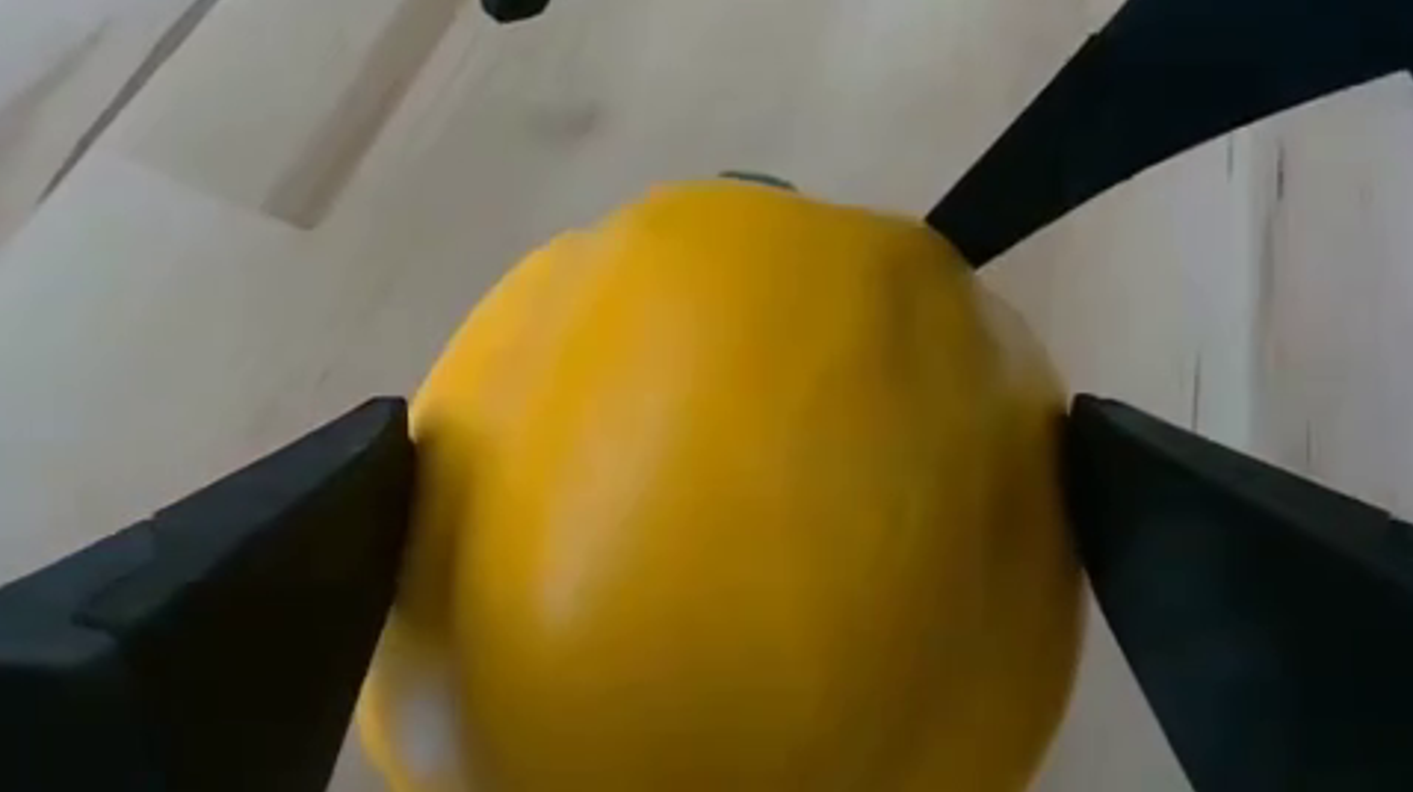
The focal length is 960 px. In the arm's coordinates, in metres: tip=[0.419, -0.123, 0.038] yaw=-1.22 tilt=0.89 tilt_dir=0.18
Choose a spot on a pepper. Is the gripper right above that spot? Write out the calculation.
Pepper: at (731, 468)
Going straight down, the gripper lands at: (741, 438)
Offset right in the picture ≈ -0.008 m
Offset up in the picture ≈ -0.011 m
Picture right, in the arm's axes = (cos(yaw), sin(yaw)) = (cos(-1.22), sin(-1.22)) = (0.344, -0.939)
Picture up, in the arm's axes = (-sin(yaw), cos(yaw)) = (0.939, 0.344)
Move = offset right * picture right + offset up * picture up = -0.008 * (0.344, -0.939) + (-0.011) * (0.939, 0.344) = (-0.013, 0.004) m
New position = tip + move = (0.419, -0.123) + (-0.013, 0.004) = (0.406, -0.119) m
Length of the move = sqrt((-0.013)^2 + 0.004^2) = 0.014 m
Lined up (within 0.02 m)? 0.014 < 0.02, so yes
